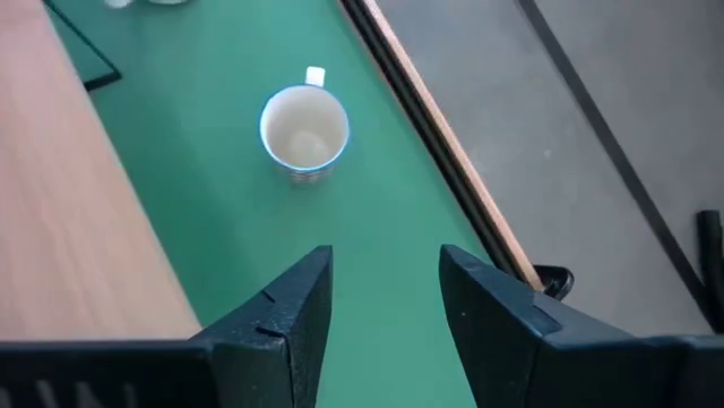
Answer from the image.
Input: The white mug near <302, 129>, relative to the gripper: left side or right side? Return JSON.
Output: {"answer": "left"}
Input: I want to know how far the white mug near <302, 129> is from the camera. (in centimetres) Return JSON.
Output: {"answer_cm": 43.1}
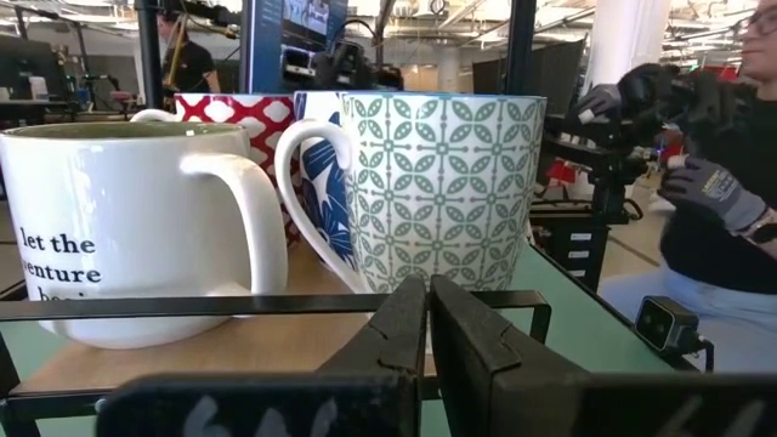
Input: I want to know how far the green-patterned mug near <437, 196> is from the camera. (in centimetres) Return JSON.
Output: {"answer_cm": 14.1}
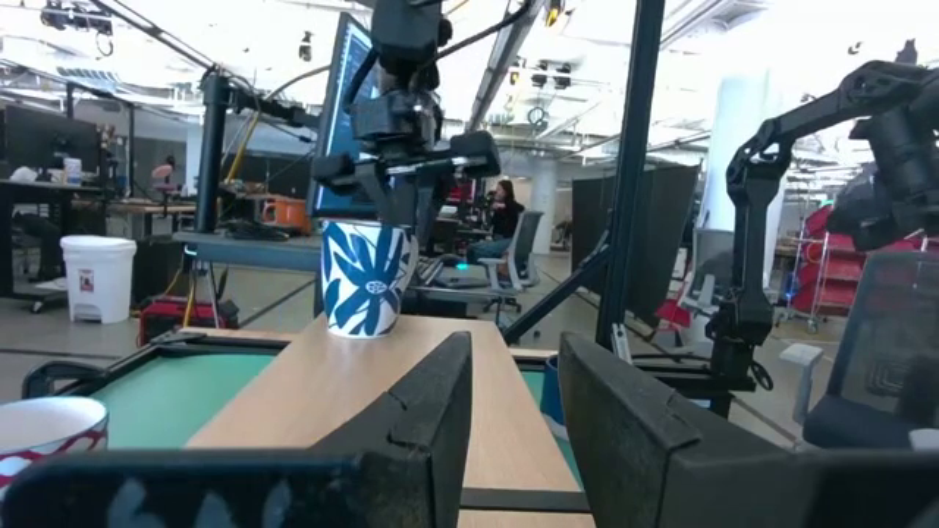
Input: I want to know how far the blue-flowered mug near <361, 276> is from the camera. (in centimetres) Return JSON.
Output: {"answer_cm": 42.5}
